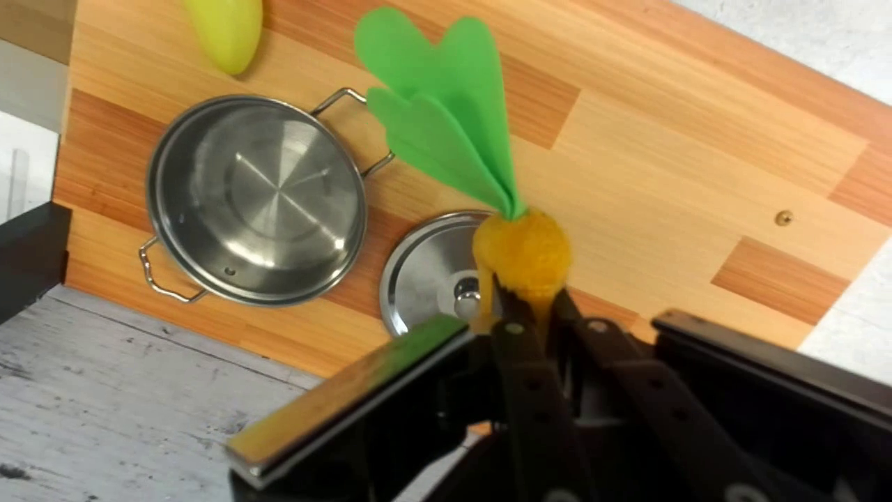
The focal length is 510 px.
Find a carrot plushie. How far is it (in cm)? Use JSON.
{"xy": [526, 252], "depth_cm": 15.3}
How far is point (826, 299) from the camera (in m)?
0.273
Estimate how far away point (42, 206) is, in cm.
26.3
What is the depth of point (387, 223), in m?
0.267
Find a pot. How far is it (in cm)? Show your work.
Position in the image: (279, 188)
Edges: (261, 306), (273, 99)
Size in the image = sqrt((273 - 261)^2 + (306 - 99)^2) = 207 px
Actual size ≈ 10.1 cm
Distance = focal length * actual size / size in the image = 510 * 10.1 / 207 = 24.9 cm
